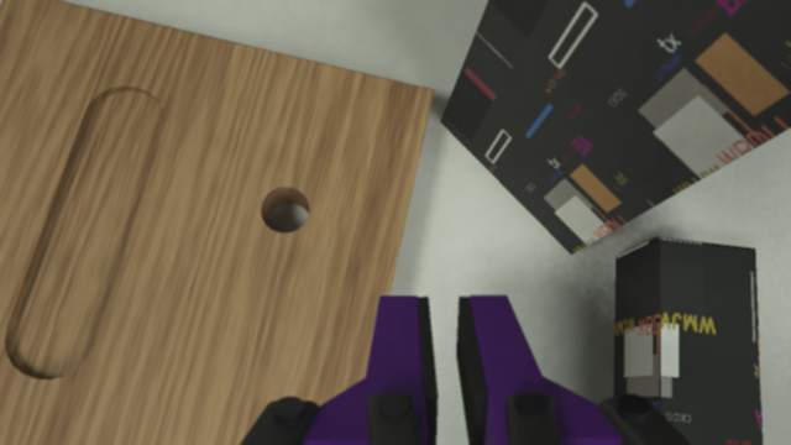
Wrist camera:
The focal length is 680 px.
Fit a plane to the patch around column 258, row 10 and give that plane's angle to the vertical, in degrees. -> 90
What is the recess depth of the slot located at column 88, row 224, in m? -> 0.003
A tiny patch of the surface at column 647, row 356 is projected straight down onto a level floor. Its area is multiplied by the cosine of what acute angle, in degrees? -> 90
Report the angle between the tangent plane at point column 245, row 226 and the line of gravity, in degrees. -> 90
